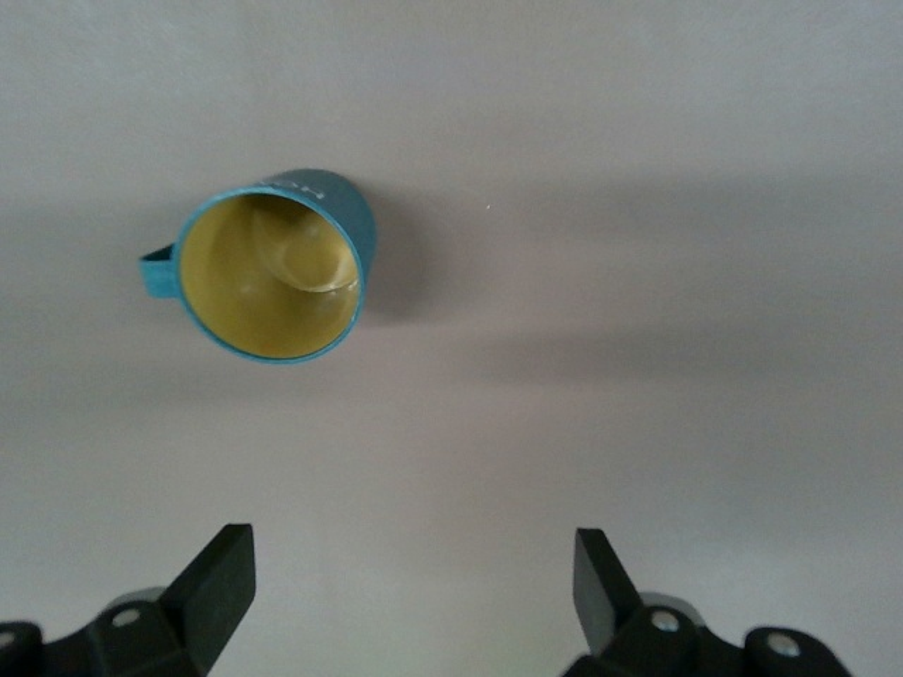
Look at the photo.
Query: What translation of the gripper, in its own frame, lands the fingertips on the cup at pixel (277, 267)?
Result: Left by 9.6 centimeters, up by 8.4 centimeters, forward by 18.2 centimeters
